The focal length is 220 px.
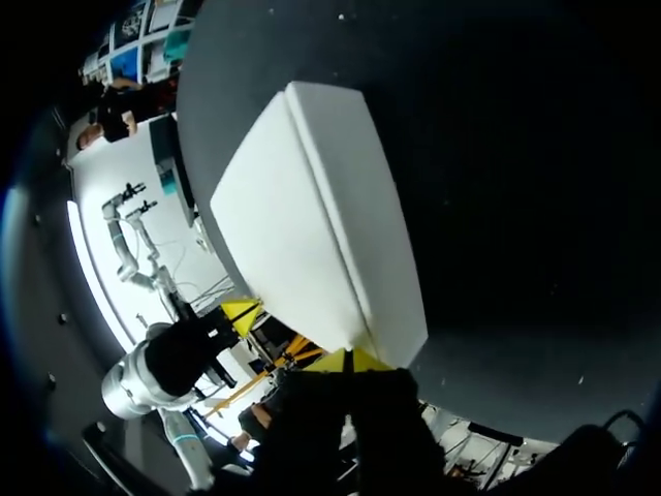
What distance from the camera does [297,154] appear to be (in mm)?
68

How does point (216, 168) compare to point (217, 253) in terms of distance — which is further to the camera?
point (217, 253)

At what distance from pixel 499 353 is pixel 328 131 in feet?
0.443

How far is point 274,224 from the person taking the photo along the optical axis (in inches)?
4.10

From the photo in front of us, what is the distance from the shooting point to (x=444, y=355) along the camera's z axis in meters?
0.124

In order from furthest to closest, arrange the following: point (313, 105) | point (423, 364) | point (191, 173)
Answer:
point (191, 173) → point (423, 364) → point (313, 105)

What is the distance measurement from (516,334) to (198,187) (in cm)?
66.4

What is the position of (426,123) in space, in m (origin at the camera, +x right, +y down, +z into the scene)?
(0.032, -0.056, 0.068)

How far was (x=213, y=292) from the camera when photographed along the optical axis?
1.978 meters

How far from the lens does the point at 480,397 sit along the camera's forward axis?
0.371 feet

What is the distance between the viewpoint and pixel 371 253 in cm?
8.4

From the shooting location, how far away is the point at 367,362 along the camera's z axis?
0.090 m

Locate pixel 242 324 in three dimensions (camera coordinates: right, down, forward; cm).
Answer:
(-11.1, 6.5, 20.9)

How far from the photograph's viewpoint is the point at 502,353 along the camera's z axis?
88 mm

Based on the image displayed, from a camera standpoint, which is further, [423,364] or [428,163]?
[423,364]

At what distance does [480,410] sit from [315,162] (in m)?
0.199

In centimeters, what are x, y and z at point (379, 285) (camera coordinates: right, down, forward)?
(1.4, 0.9, 8.8)

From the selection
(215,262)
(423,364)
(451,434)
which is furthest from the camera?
(215,262)

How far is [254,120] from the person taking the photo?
14.6 centimetres

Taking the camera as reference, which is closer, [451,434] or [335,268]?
[335,268]

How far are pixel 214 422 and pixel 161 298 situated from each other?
8.690 feet

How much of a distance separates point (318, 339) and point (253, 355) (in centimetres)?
348.4

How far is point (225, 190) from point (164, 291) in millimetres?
1603
